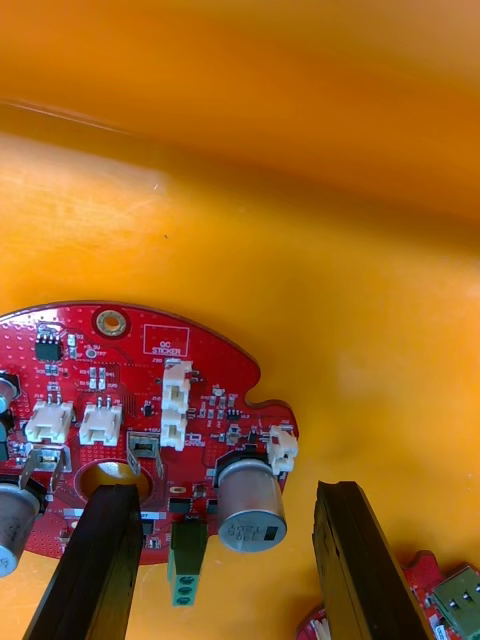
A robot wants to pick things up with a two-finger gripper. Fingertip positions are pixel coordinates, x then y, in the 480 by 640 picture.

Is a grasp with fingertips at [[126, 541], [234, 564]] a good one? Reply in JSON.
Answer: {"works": true}

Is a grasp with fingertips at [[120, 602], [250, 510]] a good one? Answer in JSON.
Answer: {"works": false, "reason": "blocked"}

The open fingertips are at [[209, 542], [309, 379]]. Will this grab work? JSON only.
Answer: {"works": true}

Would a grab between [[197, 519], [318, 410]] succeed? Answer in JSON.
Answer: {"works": true}

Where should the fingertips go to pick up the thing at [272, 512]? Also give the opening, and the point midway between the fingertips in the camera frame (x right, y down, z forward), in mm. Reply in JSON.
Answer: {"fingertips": [[188, 479], [320, 471]], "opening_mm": 34, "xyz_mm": [6, 42, 100]}

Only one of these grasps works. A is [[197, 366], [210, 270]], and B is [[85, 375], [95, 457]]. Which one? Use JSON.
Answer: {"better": "B", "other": "misses"}

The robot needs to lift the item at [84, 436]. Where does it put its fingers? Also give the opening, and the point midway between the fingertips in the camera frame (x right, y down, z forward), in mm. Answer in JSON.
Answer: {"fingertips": [[75, 355], [101, 470]], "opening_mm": 34, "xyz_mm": [-33, 25, 92]}

